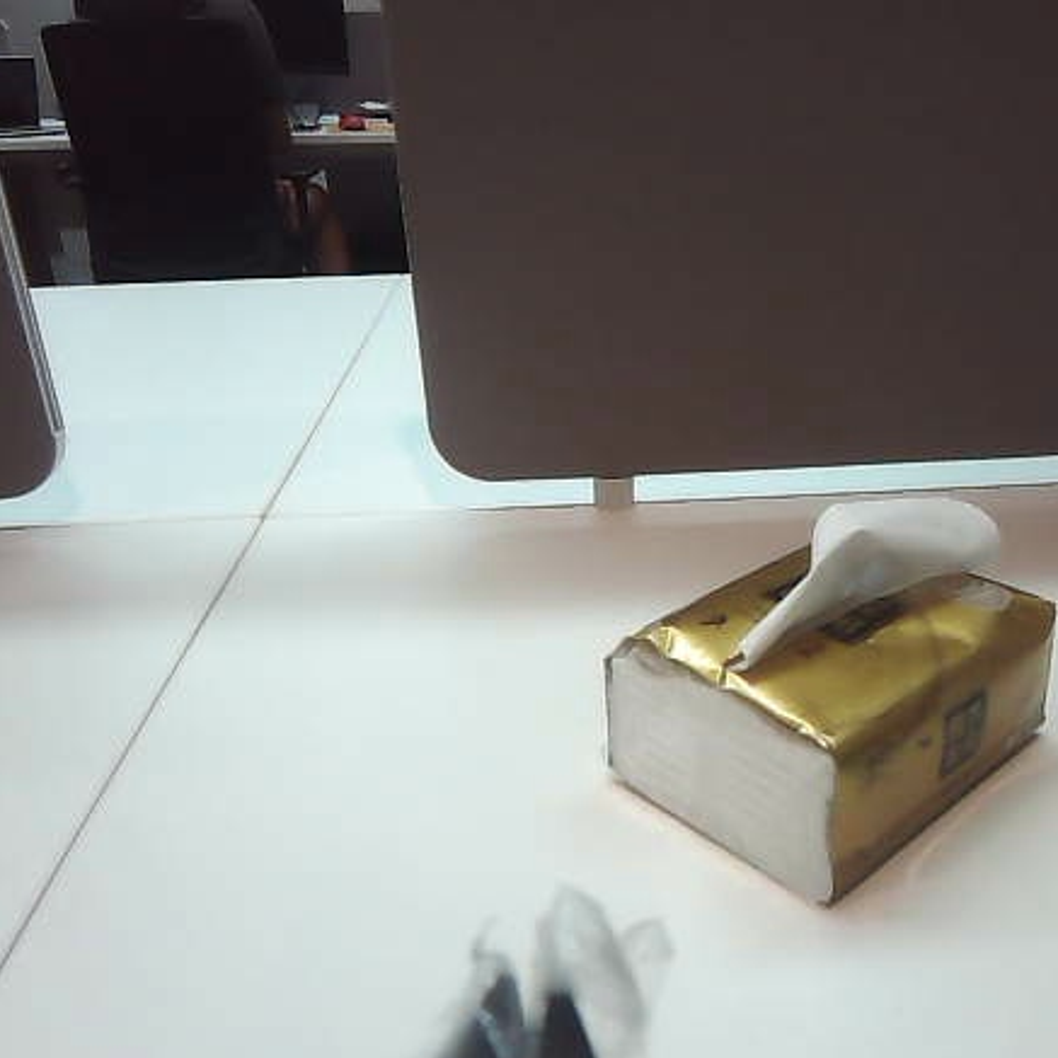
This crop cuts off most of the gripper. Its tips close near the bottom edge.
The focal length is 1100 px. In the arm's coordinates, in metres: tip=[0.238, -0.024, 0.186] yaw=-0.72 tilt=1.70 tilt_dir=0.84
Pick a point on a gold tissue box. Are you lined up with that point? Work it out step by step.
Gold tissue box: pixel (814, 761)
Going straight down, the gripper lands: below the image
Error right in the image ≈ 0.056 m
Error up in the image ≈ 0.206 m
Image right, in the arm's axes = (cos(yaw), sin(yaw)) = (cos(-0.72), sin(-0.72)) = (0.752, -0.659)
Image up, in the arm's axes = (-sin(yaw), cos(yaw)) = (0.659, 0.752)
Move = error right · image right + error up · image up = 0.056 · (0.752, -0.659) + 0.206 · (0.659, 0.752) = (0.178, 0.118) m
New position = tip + move = (0.238, -0.024) + (0.178, 0.118) = (0.416, 0.094) m
Length of the move = √(0.178² + 0.118²) = 0.214 m
Lined up (within 0.02 m)? 0.214 ≥ 0.02, so no
